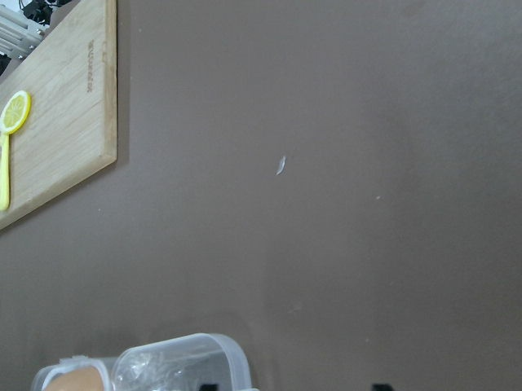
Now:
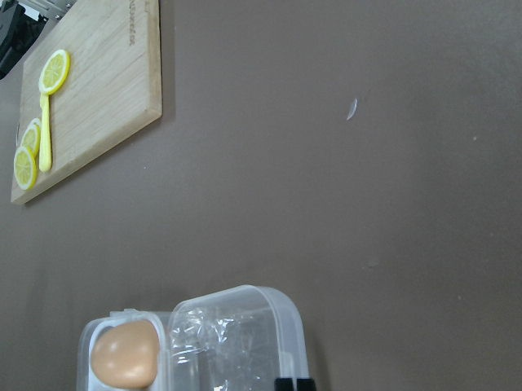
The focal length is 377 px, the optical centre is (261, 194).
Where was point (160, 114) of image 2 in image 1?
[114, 159]
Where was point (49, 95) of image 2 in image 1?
[9, 134]
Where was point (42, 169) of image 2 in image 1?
[1, 208]
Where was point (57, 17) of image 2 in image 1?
[20, 57]
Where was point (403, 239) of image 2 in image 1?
[322, 286]
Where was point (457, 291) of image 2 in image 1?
[364, 334]
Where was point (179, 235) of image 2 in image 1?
[129, 277]
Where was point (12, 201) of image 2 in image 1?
out of view
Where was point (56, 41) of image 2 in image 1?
[18, 82]
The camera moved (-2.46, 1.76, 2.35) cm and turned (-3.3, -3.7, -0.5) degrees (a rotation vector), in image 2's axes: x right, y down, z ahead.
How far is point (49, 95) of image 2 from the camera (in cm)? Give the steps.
Same point in image 1: (9, 134)
Lens distortion: small
Corrected for the turn = (9, 134) rotated by (3.3, 3.7, 0.5) degrees = (41, 112)
Parallax in y = 112 - 95 = 17 px
Pixels from centre = 112 - 194 = -82 px
Depth = (focal length × move down - pixels from centre × move ahead) / parallax = (377 × 1.76 - (-82) × 2.35) / 17 = (663.52 - (-192.7)) / 17 = 856.22 / 17 = 50.4 cm
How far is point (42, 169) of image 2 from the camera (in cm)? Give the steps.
Same point in image 1: (1, 208)
Lens distortion: small
Corrected for the turn = (1, 208) rotated by (3.3, 3.7, 0.5) degrees = (35, 184)
Parallax in y = 184 - 169 = 15 px
Pixels from centre = 184 - 194 = -10 px
Depth = (focal length × move down - pixels from centre × move ahead) / parallax = (377 × 1.76 - (-10) × 2.35) / 15 = (663.52 - (-23.5)) / 15 = 687.02 / 15 = 45.8 cm
